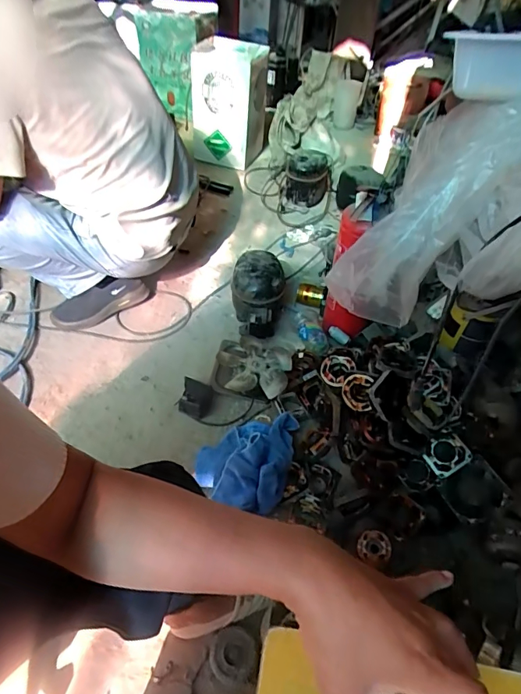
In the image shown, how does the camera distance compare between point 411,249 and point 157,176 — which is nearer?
point 411,249

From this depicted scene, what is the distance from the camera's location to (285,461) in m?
0.892

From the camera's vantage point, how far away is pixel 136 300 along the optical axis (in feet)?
4.073

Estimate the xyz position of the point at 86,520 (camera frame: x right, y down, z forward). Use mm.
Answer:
(-131, 131, 328)

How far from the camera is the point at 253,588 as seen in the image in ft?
0.972

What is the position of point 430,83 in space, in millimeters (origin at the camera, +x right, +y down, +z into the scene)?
(783, -1210, 1998)

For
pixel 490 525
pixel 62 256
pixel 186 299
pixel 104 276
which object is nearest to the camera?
pixel 490 525

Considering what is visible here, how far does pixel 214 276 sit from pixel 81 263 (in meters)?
0.427

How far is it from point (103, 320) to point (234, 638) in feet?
2.745

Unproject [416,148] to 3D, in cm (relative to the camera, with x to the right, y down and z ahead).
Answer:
(27.7, -35.2, 77.1)

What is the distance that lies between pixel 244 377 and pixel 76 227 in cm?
52.1

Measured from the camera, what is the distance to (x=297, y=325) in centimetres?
121.3

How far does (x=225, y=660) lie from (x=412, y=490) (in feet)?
1.581

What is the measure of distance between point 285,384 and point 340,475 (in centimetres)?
23.9

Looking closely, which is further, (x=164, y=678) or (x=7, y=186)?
(x=7, y=186)

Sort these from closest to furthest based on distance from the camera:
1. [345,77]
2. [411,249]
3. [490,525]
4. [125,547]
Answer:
[125,547]
[411,249]
[490,525]
[345,77]

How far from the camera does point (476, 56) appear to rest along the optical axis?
1.688 ft

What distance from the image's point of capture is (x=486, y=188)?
0.508m

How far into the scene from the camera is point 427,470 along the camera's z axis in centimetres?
91.5

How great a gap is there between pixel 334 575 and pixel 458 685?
0.099 meters

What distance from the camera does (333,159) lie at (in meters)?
1.823

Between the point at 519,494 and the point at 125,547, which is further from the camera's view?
the point at 519,494

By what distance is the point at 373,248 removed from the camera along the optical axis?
62.3 centimetres
